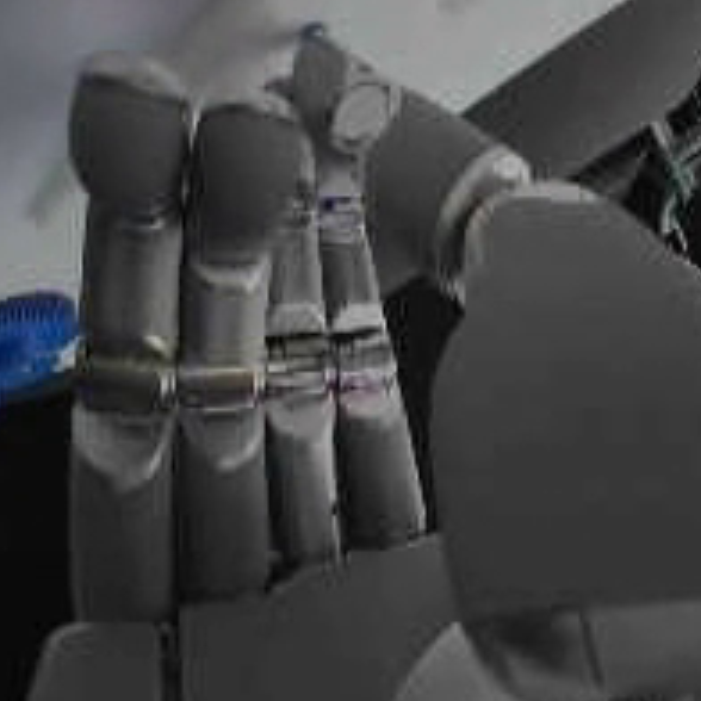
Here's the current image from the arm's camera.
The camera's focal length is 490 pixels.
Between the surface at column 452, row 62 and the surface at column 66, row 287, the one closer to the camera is the surface at column 452, row 62.
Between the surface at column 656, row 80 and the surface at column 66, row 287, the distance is 459 millimeters.
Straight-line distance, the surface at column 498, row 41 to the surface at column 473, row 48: 13 millimeters.
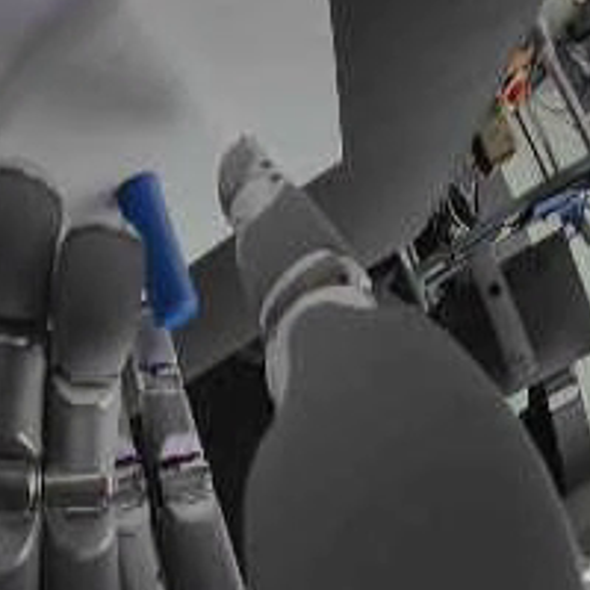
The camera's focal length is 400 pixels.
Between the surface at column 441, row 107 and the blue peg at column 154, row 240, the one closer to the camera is the blue peg at column 154, row 240.
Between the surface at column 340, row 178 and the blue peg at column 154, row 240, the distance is 164 millimeters.
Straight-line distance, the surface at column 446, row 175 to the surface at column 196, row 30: 329 millimeters.
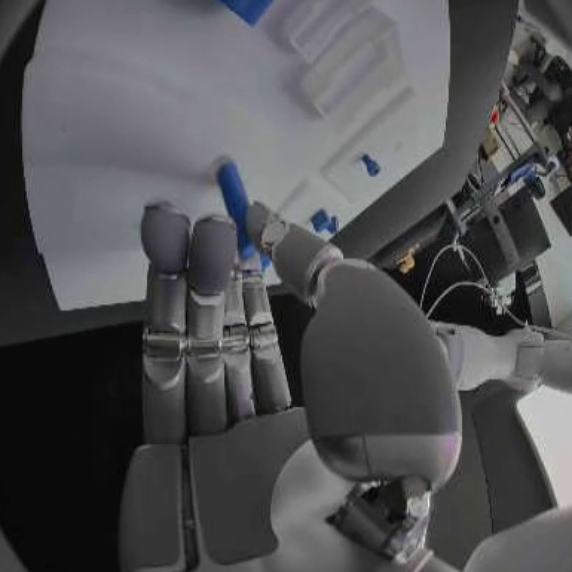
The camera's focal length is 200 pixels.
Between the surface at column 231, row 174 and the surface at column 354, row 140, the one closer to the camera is the surface at column 231, row 174.
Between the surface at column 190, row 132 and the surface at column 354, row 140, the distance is 141 millimeters.
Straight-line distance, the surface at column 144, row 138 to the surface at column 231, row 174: 59 millimeters.
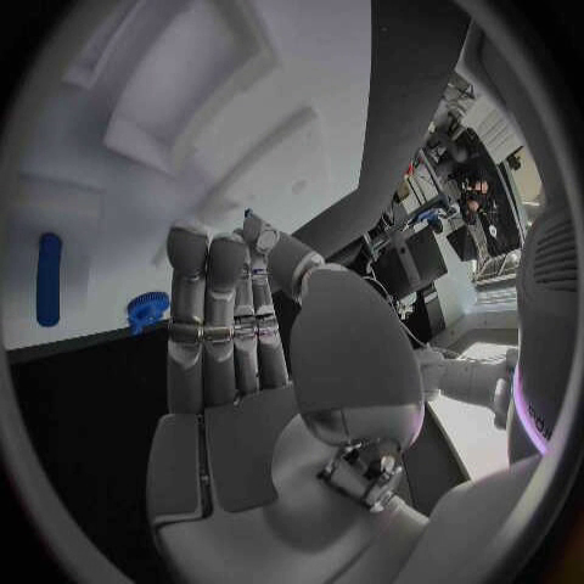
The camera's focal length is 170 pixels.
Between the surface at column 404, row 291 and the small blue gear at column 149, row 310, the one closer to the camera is the small blue gear at column 149, row 310.
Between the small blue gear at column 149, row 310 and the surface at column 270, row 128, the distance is 213 millimeters.
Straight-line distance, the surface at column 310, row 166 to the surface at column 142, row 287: 209 millimeters.
